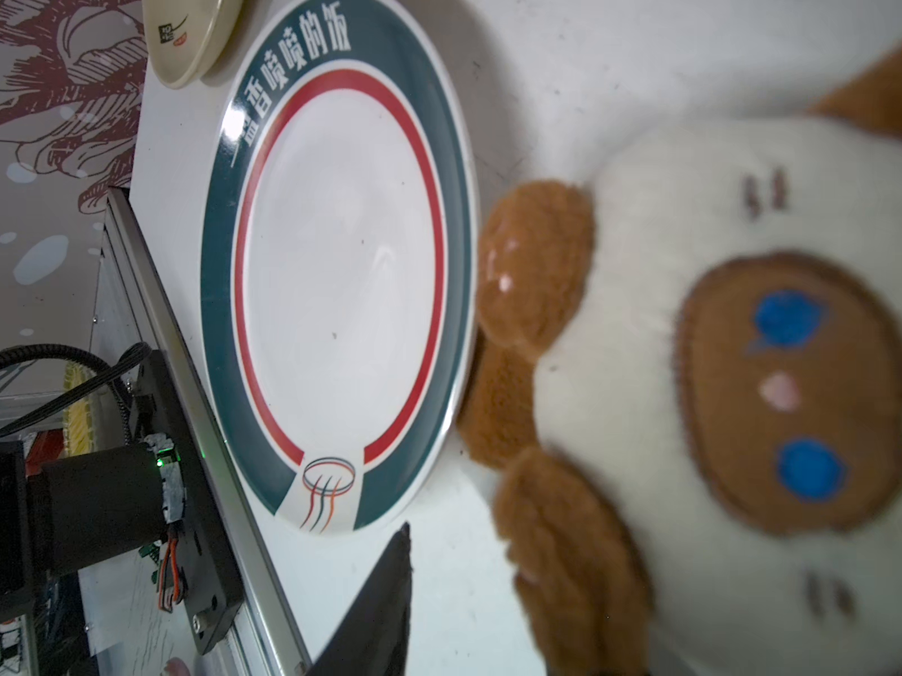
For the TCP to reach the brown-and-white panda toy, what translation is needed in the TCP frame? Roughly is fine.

Right 32mm; up 60mm; back 25mm

